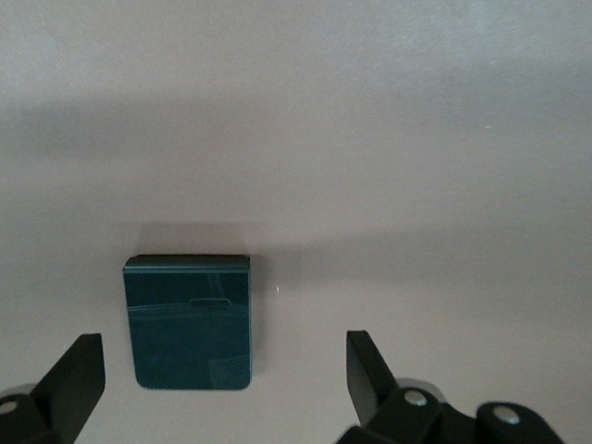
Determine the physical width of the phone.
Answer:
6.8 cm
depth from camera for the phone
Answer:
23.3 cm
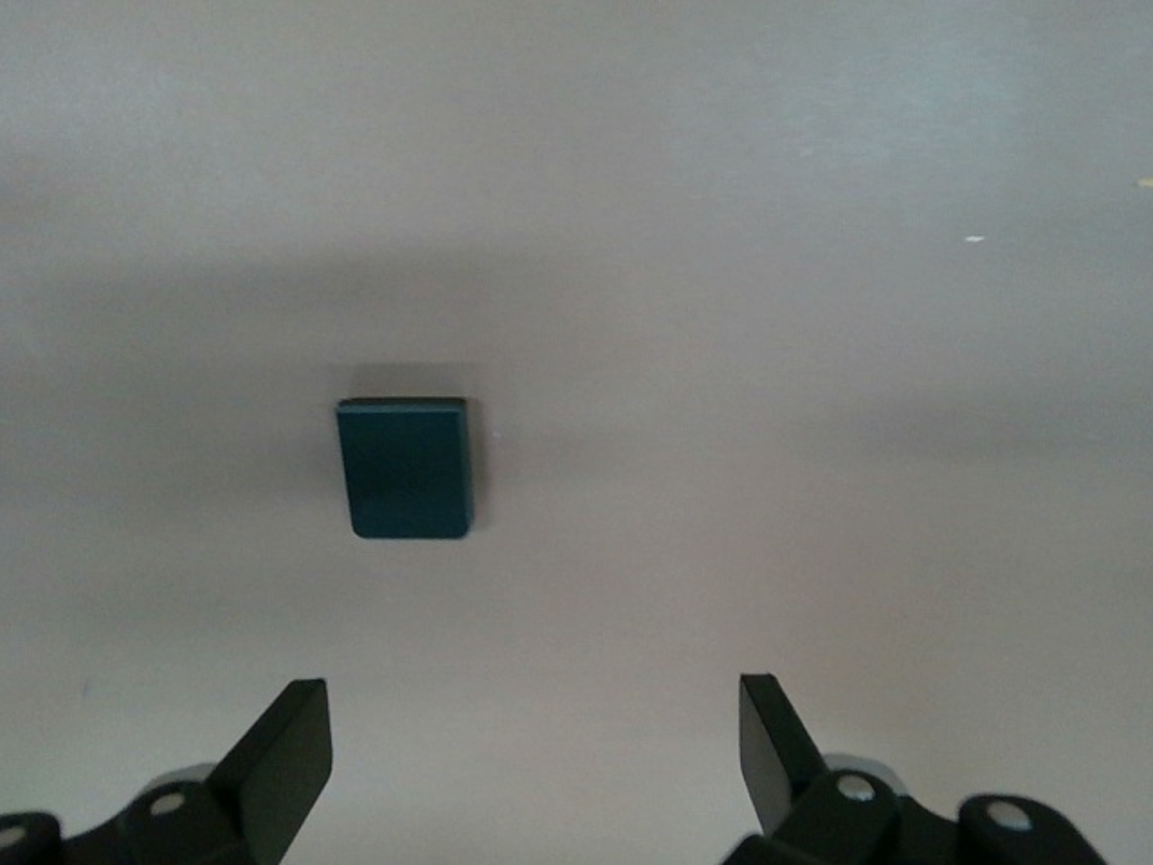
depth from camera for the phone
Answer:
39.3 cm
